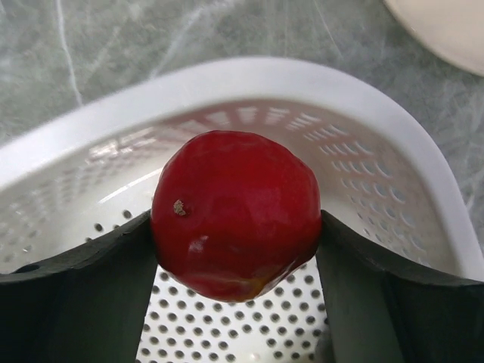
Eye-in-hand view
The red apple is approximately 2.6 inches in width.
